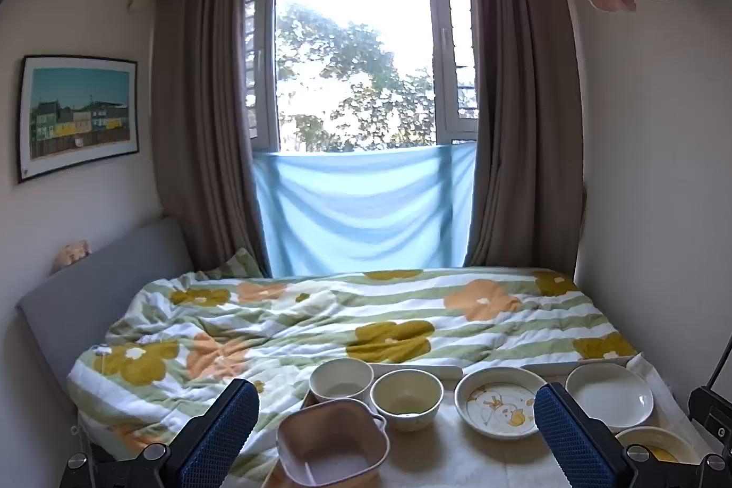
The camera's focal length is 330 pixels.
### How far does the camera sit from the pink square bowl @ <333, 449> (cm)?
45.0 cm

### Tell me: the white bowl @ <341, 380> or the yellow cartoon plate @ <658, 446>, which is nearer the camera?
the yellow cartoon plate

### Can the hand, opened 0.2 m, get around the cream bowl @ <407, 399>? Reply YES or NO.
YES

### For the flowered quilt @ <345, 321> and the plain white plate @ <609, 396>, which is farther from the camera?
the flowered quilt

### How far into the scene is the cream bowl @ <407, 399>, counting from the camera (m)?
0.525 m

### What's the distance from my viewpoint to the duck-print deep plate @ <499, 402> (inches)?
20.7 in

